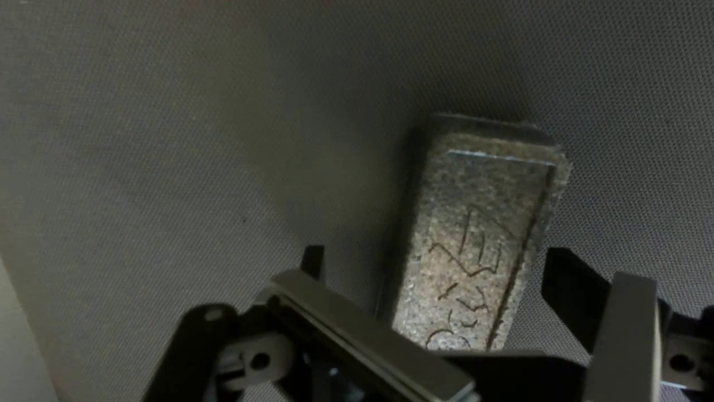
Give me the direct distance from the eraser at column 473, row 234 to point column 56, row 158. I need it in inches. Round it.
Approximately 7 in.
Estimate, in the real 3D scene, the distance from point column 181, row 157 to point column 481, row 332. I need it in inches. Round it.
Approximately 6 in.
Which of point column 395, row 236 and the eraser at column 473, row 234 is at the front, depth-wise?
The eraser at column 473, row 234.
Find the real distance, not the image one, between point column 229, row 207 and point column 111, row 316. I need it in inches. Round it.
Approximately 3 in.
Need depth of point column 181, row 157 from the camera. I need it in inches. Round it.
Approximately 6 in.
Estimate depth: point column 56, row 158. I need it in inches. Round it.
Approximately 6 in.
Nearer to camera: point column 423, row 178, or point column 481, row 332?
Point column 423, row 178.
Could you estimate how far point column 111, row 316 is from the camera (inches)? Round it.
Approximately 8 in.
